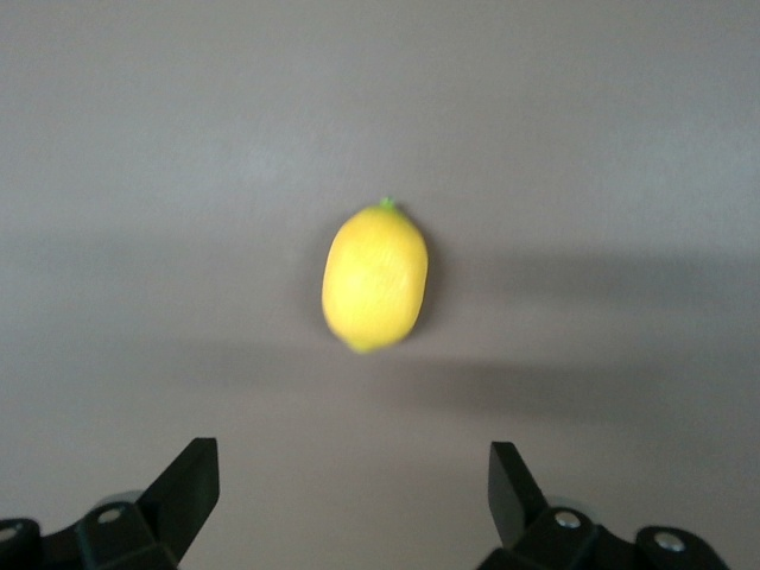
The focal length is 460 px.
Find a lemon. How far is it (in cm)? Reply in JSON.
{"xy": [375, 270], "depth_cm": 26.2}
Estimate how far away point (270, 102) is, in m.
0.305
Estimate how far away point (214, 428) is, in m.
0.348
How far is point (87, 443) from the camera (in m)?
0.363
